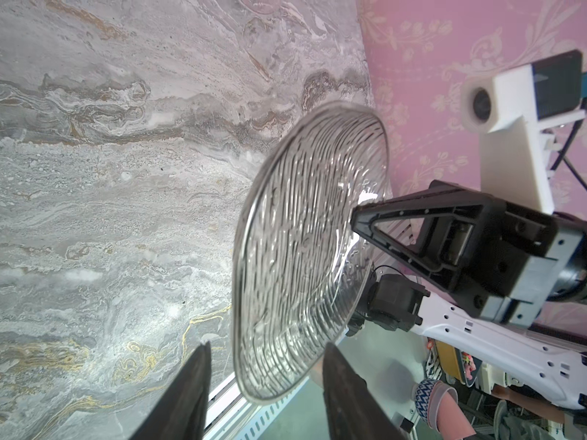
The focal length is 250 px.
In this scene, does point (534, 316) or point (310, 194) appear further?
point (534, 316)

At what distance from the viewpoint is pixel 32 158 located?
22.0 centimetres

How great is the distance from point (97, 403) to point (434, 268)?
0.372 metres

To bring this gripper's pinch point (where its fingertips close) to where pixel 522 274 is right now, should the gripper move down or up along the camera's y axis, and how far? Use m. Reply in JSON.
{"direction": "up", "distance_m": 0.020}

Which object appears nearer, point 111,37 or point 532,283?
point 532,283

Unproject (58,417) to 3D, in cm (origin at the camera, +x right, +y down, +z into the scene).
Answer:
(-25.2, 19.8, 24.0)

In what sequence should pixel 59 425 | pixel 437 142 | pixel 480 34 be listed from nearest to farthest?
pixel 59 425
pixel 480 34
pixel 437 142

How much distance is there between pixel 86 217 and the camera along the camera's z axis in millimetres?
251

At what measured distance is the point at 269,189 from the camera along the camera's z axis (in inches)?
4.25

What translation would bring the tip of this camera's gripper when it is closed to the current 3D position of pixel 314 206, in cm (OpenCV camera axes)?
(2.2, -5.6, 5.0)

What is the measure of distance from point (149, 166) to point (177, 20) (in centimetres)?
18.7

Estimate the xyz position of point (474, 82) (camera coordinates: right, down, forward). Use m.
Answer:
(0.118, -0.085, 0.176)

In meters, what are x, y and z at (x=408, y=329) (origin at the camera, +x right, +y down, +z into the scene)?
(0.186, 0.168, 0.434)

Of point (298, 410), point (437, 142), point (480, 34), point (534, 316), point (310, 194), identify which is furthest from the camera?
point (437, 142)

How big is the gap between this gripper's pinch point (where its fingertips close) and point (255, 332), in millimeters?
34

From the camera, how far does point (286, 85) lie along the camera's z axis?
43.6 cm

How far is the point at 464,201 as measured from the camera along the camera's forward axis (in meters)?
0.174

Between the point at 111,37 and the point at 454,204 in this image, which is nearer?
the point at 454,204

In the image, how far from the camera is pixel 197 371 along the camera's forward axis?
7.6 cm

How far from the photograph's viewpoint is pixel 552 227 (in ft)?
0.496

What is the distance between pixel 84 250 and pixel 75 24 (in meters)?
0.231

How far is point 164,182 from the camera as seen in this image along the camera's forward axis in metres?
0.305

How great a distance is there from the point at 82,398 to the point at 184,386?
1.016 feet

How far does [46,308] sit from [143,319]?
0.097 metres

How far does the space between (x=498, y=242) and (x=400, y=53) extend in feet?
1.912

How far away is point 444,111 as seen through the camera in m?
0.594

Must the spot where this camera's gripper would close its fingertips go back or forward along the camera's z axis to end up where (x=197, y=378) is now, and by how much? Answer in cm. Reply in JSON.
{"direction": "back", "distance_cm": 2.0}
